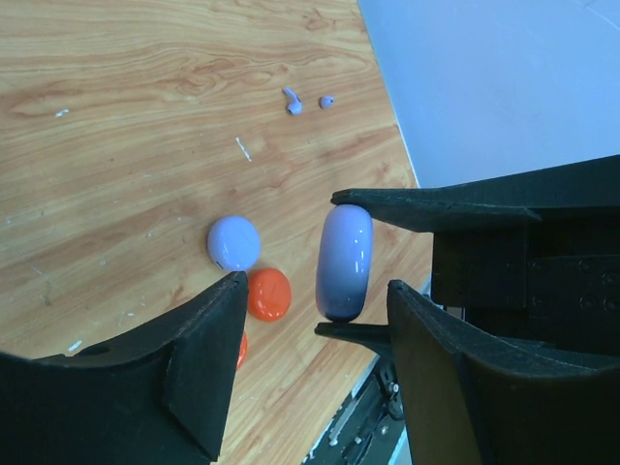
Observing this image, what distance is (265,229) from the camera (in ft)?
1.23

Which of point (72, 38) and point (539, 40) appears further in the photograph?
point (539, 40)

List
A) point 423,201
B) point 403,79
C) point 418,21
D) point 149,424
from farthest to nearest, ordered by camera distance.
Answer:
1. point 403,79
2. point 418,21
3. point 423,201
4. point 149,424

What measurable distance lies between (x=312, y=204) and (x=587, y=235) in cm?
30.2

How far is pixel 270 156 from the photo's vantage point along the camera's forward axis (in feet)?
1.31

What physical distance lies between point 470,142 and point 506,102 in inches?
3.54

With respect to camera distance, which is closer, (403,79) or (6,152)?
(6,152)

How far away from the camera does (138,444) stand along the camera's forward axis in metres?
0.07

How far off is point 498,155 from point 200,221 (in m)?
0.58

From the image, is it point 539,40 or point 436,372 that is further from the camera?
point 539,40

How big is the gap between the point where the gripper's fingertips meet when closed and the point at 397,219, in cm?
5.4

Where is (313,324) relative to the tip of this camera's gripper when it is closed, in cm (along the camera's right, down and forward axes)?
(-0.2, 7.6, 25.7)

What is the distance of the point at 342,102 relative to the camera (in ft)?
1.74

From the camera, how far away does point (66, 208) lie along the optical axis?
9.49 inches

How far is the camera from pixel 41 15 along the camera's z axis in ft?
0.81

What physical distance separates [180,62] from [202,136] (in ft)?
0.22

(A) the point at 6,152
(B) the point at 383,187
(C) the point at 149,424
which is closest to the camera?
(C) the point at 149,424

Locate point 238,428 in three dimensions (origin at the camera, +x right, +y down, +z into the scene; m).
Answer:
(-0.064, 0.161, 0.313)

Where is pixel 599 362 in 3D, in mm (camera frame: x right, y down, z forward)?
(98, 44, 130)

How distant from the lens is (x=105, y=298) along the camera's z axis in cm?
25.0

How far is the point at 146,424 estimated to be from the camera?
2.54 inches

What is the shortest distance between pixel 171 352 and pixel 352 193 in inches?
3.94

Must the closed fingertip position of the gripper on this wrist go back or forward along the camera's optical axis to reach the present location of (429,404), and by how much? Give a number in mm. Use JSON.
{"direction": "back", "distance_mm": 66}

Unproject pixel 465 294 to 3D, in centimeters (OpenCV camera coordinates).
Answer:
(7.5, 3.0, 18.9)

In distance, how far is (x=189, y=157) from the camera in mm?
320

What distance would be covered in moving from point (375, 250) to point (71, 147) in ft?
1.26

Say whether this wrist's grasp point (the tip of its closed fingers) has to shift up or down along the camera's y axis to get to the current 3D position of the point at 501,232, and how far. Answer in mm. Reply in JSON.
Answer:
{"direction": "up", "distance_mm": 20}
